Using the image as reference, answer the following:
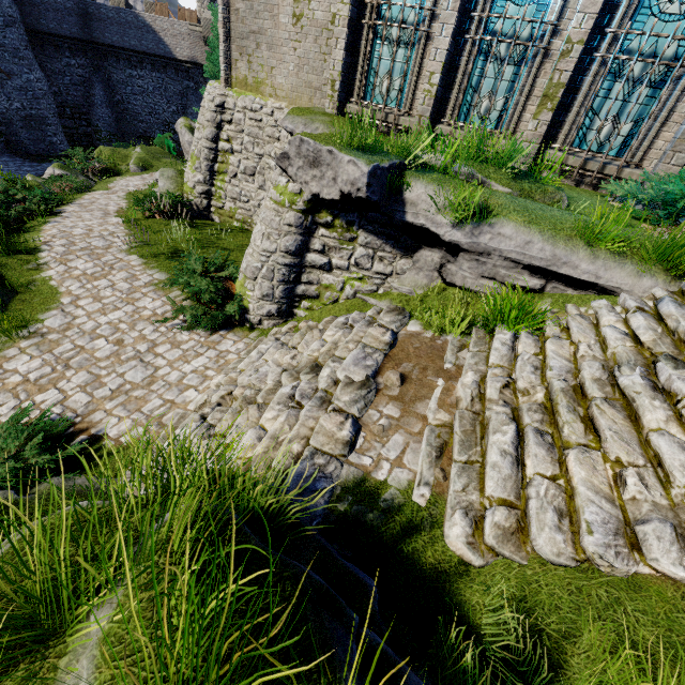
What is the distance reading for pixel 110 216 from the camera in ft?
42.9

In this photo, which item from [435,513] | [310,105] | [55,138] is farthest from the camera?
[55,138]

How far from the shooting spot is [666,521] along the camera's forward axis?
8.65ft

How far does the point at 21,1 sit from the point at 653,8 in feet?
132

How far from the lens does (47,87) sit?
27.2 metres

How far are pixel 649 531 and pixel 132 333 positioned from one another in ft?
29.5

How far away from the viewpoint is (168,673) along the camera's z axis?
4.13ft

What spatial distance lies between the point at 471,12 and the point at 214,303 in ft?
31.6

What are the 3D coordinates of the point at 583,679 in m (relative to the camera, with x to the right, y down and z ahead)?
(1.56, 2.17, 2.21)

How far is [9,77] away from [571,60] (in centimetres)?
3600

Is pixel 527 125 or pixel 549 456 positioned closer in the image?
pixel 549 456

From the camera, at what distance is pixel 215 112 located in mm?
12492

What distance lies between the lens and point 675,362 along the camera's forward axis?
12.9ft

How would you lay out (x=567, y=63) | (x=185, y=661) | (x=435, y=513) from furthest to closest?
(x=567, y=63) > (x=435, y=513) > (x=185, y=661)

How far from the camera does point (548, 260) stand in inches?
225

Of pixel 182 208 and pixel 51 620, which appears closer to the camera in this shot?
pixel 51 620

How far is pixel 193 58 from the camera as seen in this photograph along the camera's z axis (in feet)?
97.9

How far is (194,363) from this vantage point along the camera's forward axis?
23.8 feet

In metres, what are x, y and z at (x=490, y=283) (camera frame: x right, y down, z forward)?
(2.85, -1.14, 6.58)

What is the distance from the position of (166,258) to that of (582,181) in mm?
11893

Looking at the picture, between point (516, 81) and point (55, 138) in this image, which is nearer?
point (516, 81)

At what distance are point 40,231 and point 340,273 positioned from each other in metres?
10.2

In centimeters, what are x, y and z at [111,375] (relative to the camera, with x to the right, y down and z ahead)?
(-461, 65, 684)
